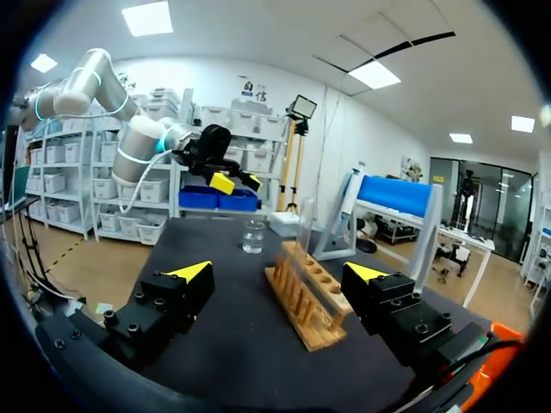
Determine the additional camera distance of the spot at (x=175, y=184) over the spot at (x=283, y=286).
~1.33 m
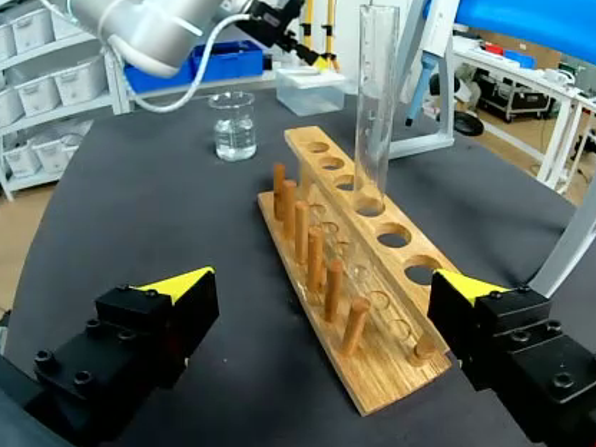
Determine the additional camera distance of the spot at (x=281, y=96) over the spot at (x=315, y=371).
~0.39 m
